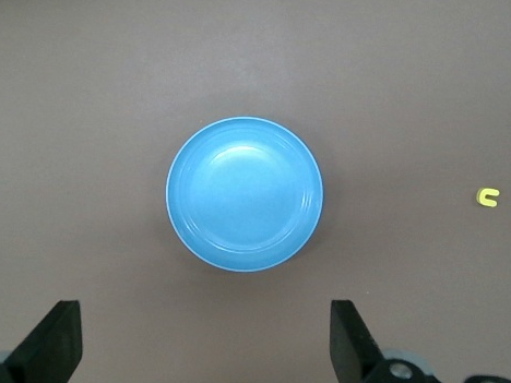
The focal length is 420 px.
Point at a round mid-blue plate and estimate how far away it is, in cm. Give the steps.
Pixel: (244, 180)
Endpoints: (167, 194), (322, 194)
Span in pixels = 322 - 167 = 155 px
Real span: about 19.6 cm
Depth = focal length * real span / span in pixels = 420 * 19.6 / 155 = 53.1 cm
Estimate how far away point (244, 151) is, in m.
0.549
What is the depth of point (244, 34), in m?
0.547
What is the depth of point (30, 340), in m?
0.121
